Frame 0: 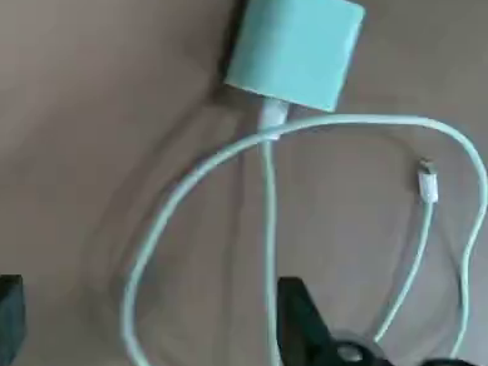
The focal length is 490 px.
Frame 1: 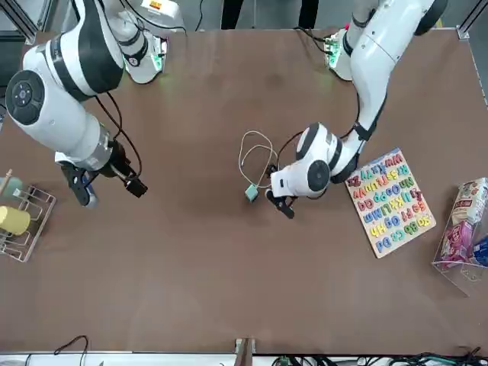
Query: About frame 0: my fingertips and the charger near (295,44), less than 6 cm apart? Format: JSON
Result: {"result": false}
